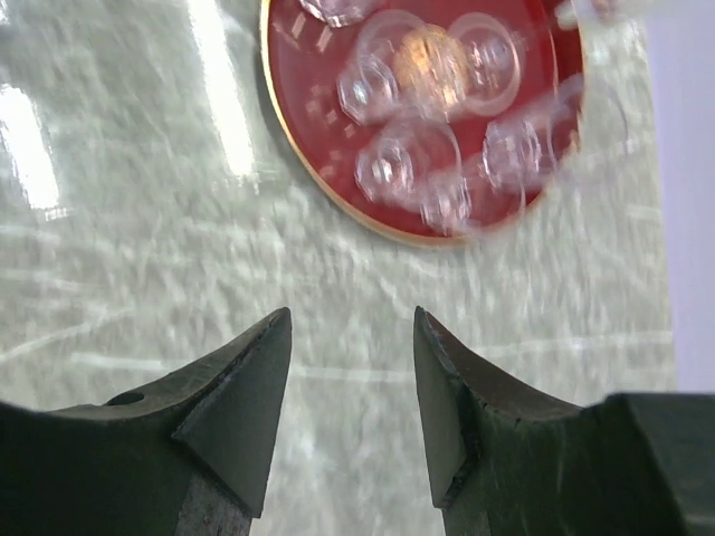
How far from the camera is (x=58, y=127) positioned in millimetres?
288

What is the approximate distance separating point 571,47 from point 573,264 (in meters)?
0.212

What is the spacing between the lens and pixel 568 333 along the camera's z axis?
468 mm

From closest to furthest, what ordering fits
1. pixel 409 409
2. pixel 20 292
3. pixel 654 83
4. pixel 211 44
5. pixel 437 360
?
pixel 437 360 < pixel 20 292 < pixel 211 44 < pixel 409 409 < pixel 654 83

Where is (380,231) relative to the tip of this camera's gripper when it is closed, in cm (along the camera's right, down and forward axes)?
(1.7, -4.6, 20.7)

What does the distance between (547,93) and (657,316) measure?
29.9 centimetres

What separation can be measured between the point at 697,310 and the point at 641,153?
194 millimetres

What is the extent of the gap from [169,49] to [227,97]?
0.049 meters

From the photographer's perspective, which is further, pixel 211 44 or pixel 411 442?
pixel 411 442

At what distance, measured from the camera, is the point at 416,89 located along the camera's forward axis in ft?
1.223

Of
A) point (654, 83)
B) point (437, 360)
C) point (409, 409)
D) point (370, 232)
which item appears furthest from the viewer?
point (654, 83)

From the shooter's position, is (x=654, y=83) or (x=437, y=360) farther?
(x=654, y=83)

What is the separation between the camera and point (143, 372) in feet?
1.046

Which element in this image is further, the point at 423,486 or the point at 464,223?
the point at 423,486

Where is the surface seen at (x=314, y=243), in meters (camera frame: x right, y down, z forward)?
(-0.042, -0.018, 0.358)

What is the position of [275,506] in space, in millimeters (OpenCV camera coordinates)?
(-76, 201, 364)

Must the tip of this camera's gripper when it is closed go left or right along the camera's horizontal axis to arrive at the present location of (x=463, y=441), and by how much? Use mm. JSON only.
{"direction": "right", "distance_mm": 21}

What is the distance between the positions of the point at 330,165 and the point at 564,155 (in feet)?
0.717

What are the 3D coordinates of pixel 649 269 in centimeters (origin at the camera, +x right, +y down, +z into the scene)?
(33.0, 0.5, 50.7)

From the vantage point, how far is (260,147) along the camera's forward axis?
33.6 centimetres

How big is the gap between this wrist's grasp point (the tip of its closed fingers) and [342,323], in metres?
0.226

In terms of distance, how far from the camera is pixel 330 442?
37.7cm

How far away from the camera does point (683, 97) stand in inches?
18.29

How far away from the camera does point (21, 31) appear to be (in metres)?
0.278

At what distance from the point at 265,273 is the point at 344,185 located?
3.72 inches

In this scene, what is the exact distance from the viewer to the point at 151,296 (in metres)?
0.317

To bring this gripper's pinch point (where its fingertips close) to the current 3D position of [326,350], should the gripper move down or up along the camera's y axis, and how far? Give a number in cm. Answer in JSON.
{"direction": "down", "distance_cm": 5.2}
